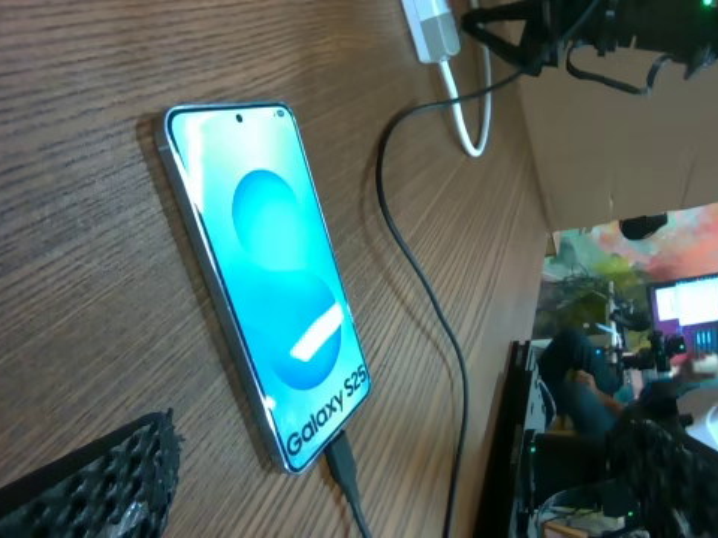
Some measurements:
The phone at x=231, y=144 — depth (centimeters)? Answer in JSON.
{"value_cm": 18.1}
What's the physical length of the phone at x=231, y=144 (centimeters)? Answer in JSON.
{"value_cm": 14.4}
